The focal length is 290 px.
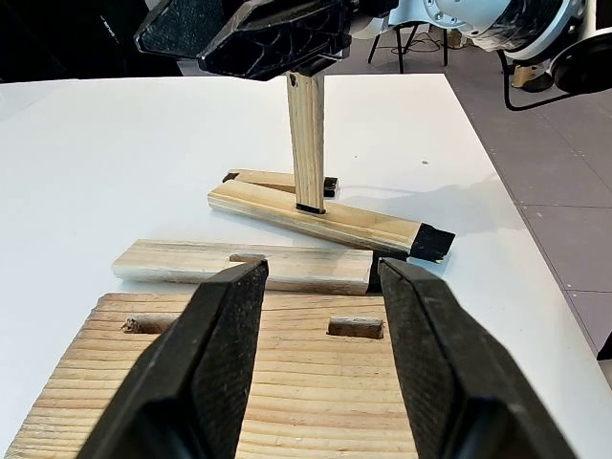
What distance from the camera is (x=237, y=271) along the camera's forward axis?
0.085 metres

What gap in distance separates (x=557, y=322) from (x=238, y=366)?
0.776 ft

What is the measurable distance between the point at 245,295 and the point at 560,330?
0.233 metres

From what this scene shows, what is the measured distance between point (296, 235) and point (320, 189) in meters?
0.050

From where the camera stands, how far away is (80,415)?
0.161m

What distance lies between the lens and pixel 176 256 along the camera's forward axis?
0.807 ft

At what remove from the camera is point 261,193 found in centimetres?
29.6

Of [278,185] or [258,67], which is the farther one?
[278,185]

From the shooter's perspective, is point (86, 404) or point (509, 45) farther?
point (509, 45)

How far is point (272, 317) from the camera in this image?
20.0 cm

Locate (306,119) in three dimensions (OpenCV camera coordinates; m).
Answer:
(-0.006, -0.099, 0.222)

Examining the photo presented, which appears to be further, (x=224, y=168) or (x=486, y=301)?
(x=224, y=168)

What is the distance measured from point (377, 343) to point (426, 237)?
0.108 m

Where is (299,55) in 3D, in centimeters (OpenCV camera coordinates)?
(-0.7, -8.5, 12.8)

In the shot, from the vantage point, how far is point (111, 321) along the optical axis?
0.202 meters

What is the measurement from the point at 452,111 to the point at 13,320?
22.57 inches

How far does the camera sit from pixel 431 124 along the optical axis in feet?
1.388

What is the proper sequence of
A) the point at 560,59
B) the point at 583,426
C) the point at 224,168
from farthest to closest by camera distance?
the point at 224,168 > the point at 560,59 > the point at 583,426

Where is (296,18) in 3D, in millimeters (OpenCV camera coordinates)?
(-7, -92, 117)

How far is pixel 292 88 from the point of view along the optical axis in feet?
0.689

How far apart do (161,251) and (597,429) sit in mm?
324

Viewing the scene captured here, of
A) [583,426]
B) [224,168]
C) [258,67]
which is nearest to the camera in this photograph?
[258,67]

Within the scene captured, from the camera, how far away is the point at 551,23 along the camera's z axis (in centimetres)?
21.0
